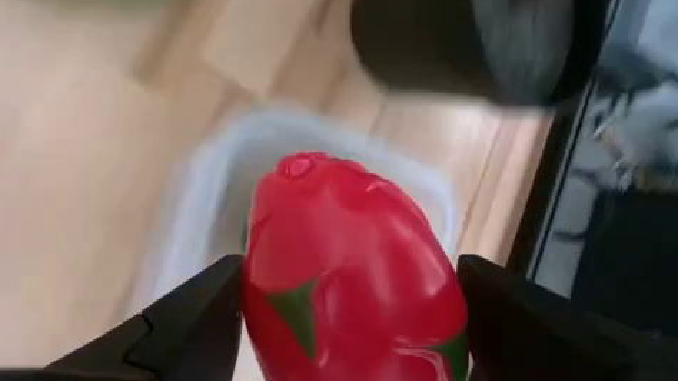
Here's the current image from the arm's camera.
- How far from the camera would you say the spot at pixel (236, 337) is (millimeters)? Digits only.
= 92
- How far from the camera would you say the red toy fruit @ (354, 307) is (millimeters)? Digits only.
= 82
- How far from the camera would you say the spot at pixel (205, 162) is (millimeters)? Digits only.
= 225
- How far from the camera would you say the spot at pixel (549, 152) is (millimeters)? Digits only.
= 402
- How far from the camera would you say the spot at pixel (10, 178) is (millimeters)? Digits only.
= 178
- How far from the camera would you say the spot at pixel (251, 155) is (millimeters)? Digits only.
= 240
